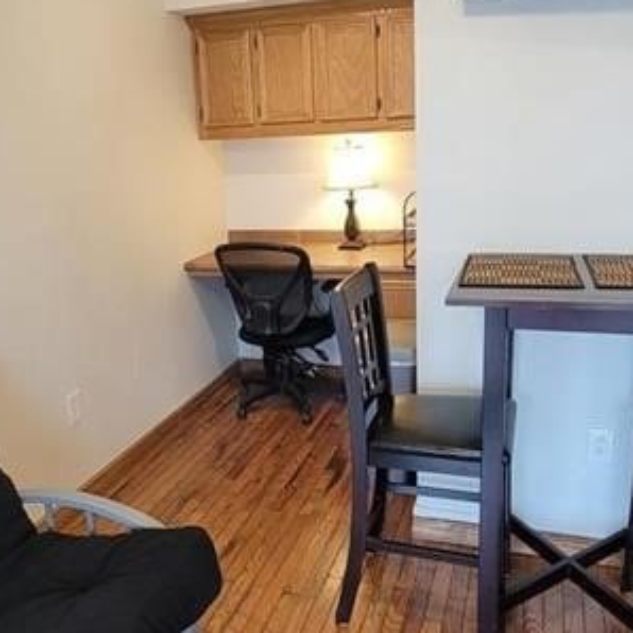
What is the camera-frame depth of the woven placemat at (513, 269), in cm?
211.1
